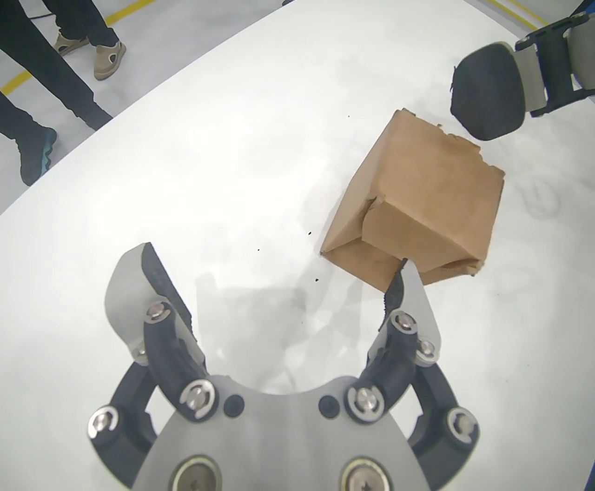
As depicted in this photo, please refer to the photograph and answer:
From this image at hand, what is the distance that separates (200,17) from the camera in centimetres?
116.7

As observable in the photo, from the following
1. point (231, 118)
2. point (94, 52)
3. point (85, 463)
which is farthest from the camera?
point (94, 52)

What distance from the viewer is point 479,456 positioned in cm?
15.7

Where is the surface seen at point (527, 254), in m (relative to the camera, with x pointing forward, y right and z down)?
(0.215, 0.254, 0.005)

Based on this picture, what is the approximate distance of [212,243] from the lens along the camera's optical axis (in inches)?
7.12

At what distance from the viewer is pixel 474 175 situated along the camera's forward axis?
12.0 cm

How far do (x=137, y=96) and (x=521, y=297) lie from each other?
1.41m

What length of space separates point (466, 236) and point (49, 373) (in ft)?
0.89

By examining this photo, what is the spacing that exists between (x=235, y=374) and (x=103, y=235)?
0.15m

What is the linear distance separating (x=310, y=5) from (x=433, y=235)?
383 millimetres

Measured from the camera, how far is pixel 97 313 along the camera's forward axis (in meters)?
0.16

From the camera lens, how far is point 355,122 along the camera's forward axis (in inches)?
9.20

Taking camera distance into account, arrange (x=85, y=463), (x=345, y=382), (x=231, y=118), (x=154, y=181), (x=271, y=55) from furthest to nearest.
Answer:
(x=271, y=55) → (x=231, y=118) → (x=154, y=181) → (x=85, y=463) → (x=345, y=382)

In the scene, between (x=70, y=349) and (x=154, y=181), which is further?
(x=154, y=181)

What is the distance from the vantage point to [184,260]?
0.572 feet

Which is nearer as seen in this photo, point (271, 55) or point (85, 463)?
point (85, 463)

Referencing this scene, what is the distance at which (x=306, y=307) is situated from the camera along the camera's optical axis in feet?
0.57

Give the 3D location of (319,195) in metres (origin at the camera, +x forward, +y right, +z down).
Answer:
(0.205, 0.032, -0.049)

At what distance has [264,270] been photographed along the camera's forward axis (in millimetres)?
179

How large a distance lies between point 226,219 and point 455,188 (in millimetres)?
158

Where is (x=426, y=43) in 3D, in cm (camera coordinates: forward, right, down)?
(29.1, 20.1, -29.2)

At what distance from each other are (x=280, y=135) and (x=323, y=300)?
16.3 cm
